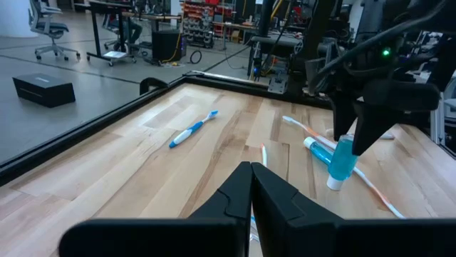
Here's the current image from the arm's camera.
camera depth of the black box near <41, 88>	1.8 meters
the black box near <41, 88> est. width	0.3 meters
